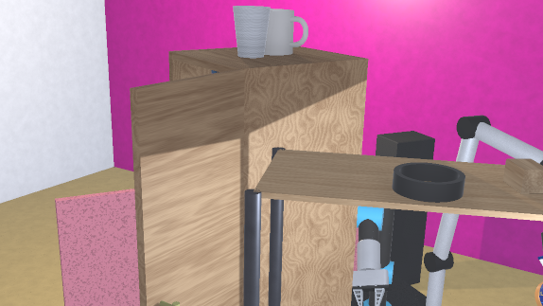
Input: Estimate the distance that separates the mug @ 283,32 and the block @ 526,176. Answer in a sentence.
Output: A straight line from the mug @ 283,32 to the block @ 526,176 would be 540 millimetres long.
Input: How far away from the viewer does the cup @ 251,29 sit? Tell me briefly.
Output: The scene depth at the cup @ 251,29 is 1102 millimetres.
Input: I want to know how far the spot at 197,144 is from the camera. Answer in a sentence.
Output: The spot at 197,144 has a depth from the camera of 925 millimetres.
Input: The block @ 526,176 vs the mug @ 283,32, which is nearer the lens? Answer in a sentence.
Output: Weighing the block @ 526,176 against the mug @ 283,32 for camera distance, the nearer is the block.
